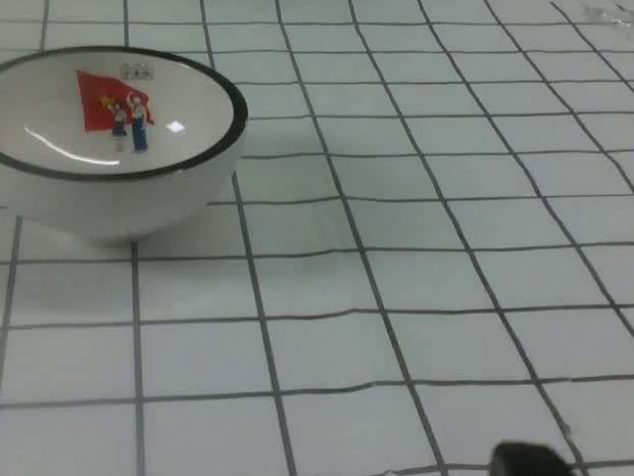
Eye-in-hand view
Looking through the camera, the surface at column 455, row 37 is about 57 centimeters away.
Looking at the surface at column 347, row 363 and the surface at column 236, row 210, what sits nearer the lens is the surface at column 347, row 363.
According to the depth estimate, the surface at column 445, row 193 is 43 centimeters from the camera.
